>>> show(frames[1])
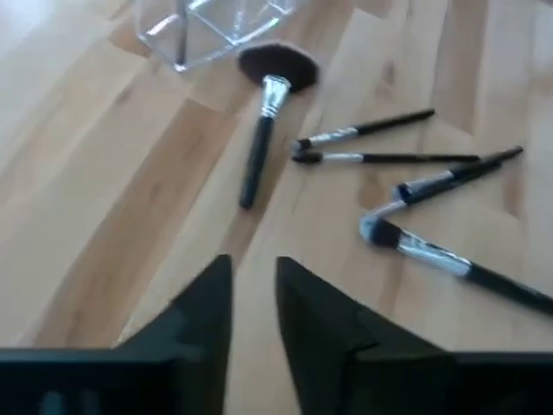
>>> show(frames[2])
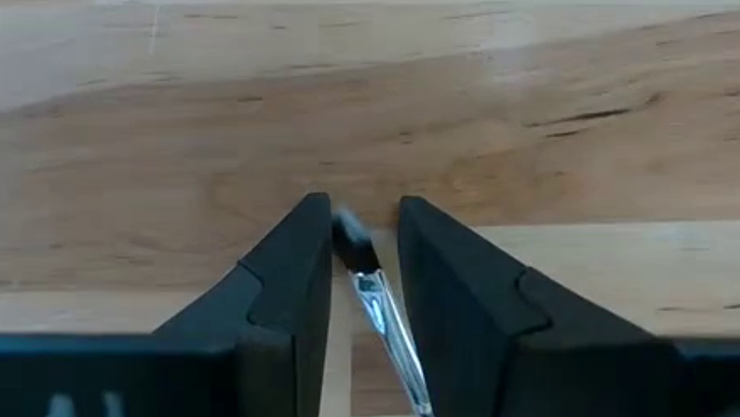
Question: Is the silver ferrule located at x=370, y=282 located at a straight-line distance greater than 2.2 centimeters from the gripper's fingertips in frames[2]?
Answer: no

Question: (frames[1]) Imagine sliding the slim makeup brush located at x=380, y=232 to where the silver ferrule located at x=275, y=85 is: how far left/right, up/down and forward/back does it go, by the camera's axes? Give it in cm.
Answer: left: 6.1 centimeters; up: 11.4 centimeters; forward: 5.6 centimeters

